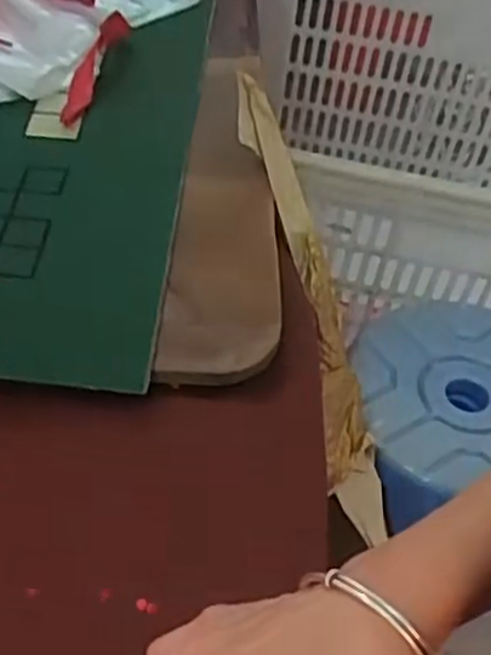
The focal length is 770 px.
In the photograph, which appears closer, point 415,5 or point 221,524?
point 221,524

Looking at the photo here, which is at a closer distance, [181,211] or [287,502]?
[287,502]

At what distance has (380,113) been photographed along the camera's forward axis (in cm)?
130.9

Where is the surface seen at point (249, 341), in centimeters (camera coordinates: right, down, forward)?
(0.2, 0.9, 47.5)

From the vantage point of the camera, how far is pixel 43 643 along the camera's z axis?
35.1cm

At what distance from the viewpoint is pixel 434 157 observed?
1.349 meters

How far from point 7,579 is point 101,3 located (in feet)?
1.798

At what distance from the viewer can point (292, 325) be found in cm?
51.6

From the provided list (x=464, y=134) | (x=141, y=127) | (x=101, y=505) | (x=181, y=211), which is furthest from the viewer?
(x=464, y=134)

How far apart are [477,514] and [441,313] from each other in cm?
61.9

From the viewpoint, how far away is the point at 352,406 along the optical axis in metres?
0.642

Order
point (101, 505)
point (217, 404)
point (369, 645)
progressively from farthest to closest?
point (217, 404)
point (101, 505)
point (369, 645)

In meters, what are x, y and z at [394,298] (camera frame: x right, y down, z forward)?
(0.177, -0.031, 0.944)

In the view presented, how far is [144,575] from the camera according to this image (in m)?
0.386

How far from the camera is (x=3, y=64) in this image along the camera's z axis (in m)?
0.638

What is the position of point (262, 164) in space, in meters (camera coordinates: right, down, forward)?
(0.011, -0.118, 0.586)

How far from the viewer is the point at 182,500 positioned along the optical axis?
0.420 m

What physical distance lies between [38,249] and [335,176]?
41.2 cm

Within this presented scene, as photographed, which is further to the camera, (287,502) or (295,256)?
(295,256)

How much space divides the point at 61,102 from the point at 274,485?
362 millimetres

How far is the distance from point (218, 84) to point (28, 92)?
0.164 m

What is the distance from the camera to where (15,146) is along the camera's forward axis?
0.585 meters

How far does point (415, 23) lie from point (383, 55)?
0.064 meters
